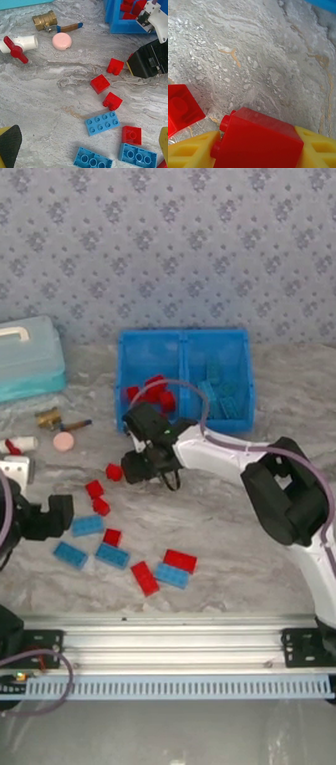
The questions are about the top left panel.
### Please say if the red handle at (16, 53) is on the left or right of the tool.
Left

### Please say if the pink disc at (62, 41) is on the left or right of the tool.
Left

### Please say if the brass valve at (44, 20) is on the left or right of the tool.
Left

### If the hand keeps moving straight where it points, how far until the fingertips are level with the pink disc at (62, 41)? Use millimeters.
290 millimeters

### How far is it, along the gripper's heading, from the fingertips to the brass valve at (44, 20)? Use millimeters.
320 millimeters

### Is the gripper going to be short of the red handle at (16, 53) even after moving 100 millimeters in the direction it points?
Yes

